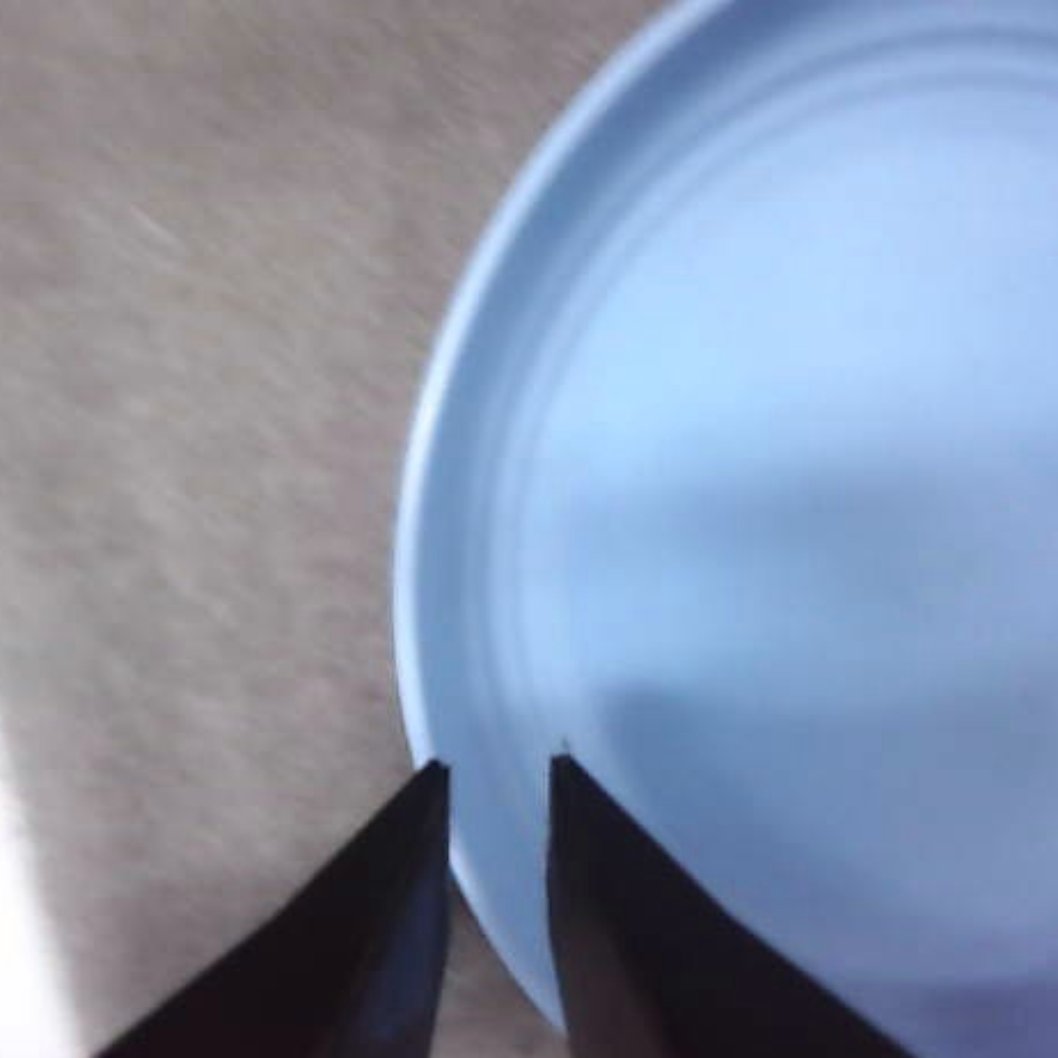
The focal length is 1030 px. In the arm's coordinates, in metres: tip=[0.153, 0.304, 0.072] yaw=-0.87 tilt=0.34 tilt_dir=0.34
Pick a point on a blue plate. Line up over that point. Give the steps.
Blue plate: at (807, 516)
Where the gripper would land: (476, 735)
Error right in the image ≈ 0.055 m
Error up in the image ≈ 0.033 m
Image right, in the arm's axes = (cos(yaw), sin(yaw)) = (cos(-0.87), sin(-0.87)) = (0.645, -0.764)
Image up, in the arm's axes = (-sin(yaw), cos(yaw)) = (0.764, 0.645)
Move = error right × image right + error up × image up = 0.055 × (0.645, -0.764) + 0.033 × (0.764, 0.645) = (0.061, -0.021) m
Goal = tip + move = (0.153, 0.304) + (0.061, -0.021) = (0.214, 0.283) m
Length of the move = √(0.061² + (-0.021)²) = 0.065 m
Lined up already (within 0.02 m)? 0.065 ≥ 0.02, so no
